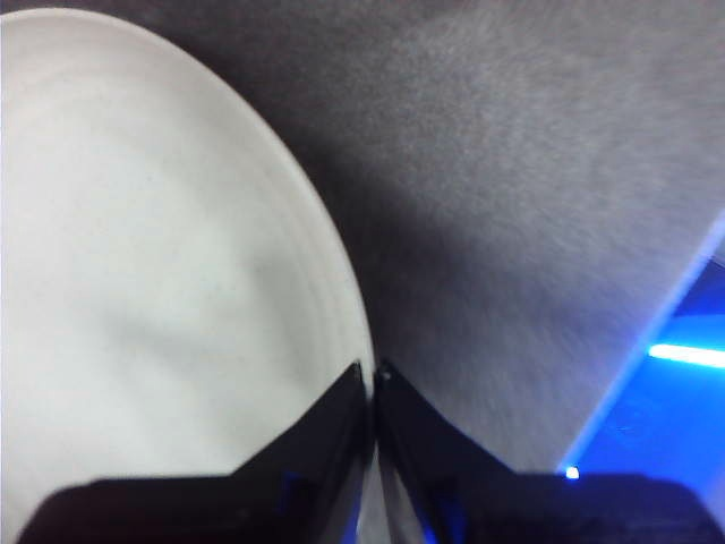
The point at x=254, y=226 lies at roughly 164 mm from the camera.
The camera is separated from the point at x=355, y=366 by 123 mm.
Weighing the point at x=145, y=49 against the point at x=483, y=419 for camera distance, the nearer is the point at x=145, y=49.
The range from the camera to the point at x=518, y=86 is 165 mm.
The distance between the camera and the point at x=528, y=95 comes out to 164 mm.
Relative to the camera, the point at x=144, y=232 sits at a depth of 176 mm.
